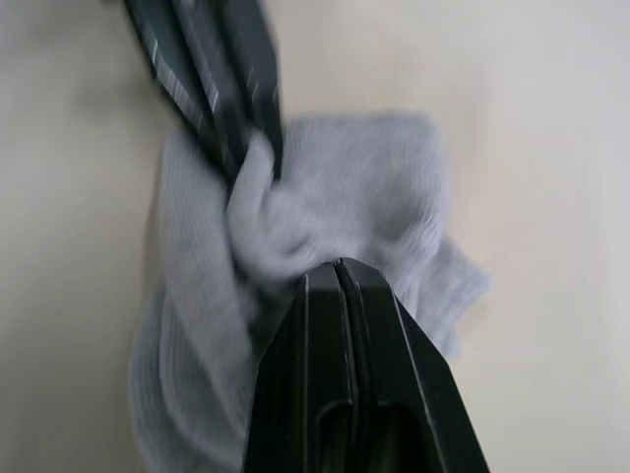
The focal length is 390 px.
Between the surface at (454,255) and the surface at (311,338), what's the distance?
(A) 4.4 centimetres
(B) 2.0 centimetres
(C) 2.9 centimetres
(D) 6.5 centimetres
D
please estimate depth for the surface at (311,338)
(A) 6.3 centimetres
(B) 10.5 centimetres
A
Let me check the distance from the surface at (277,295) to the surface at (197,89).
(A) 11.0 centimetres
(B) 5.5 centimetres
B
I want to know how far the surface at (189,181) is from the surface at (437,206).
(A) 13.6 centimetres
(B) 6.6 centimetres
B
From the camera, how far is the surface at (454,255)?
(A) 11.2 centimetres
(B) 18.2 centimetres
A
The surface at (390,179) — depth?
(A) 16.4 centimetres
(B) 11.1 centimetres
B
